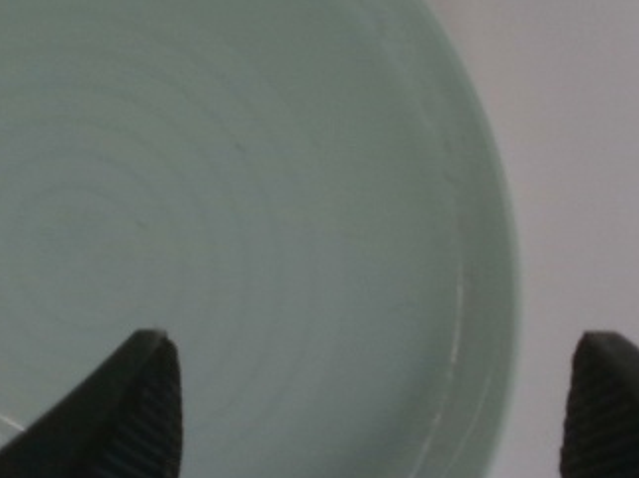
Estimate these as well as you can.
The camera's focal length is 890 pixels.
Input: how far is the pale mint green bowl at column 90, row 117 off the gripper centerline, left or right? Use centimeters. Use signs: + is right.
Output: -5.3
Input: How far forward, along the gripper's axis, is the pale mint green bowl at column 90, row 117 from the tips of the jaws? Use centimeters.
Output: 7.0
